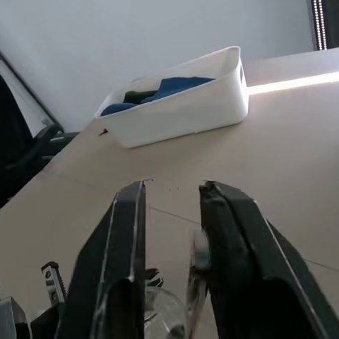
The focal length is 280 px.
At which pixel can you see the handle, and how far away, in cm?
(197, 256), 7.4 cm

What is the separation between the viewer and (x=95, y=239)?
66 mm

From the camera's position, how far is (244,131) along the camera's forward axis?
1.460 ft

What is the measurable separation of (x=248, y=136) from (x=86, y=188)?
301mm

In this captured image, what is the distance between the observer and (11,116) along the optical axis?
968 millimetres

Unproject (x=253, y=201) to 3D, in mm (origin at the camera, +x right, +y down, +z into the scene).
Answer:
(22, 8, 75)

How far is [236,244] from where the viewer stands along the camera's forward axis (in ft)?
0.211

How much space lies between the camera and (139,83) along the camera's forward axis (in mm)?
547

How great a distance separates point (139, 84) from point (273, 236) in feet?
1.711

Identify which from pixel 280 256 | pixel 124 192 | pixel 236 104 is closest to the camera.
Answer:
pixel 280 256

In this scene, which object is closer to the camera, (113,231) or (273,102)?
(113,231)

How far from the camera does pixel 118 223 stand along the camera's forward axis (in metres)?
0.069

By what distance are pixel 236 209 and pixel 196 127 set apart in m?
0.411

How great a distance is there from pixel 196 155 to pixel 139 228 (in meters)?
0.385

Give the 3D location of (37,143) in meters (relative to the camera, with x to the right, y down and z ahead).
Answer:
(-0.441, -0.087, 0.900)

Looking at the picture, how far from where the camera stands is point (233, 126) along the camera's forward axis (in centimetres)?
46.6

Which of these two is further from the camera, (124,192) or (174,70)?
(174,70)

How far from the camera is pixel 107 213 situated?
0.240 ft
